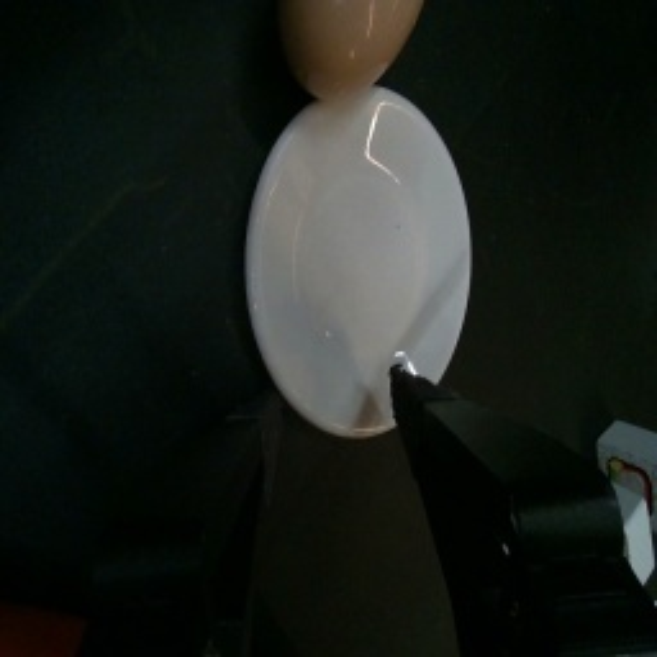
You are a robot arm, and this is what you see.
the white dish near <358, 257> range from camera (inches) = 6.3
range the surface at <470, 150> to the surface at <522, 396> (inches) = 4.4
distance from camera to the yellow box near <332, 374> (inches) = Not found
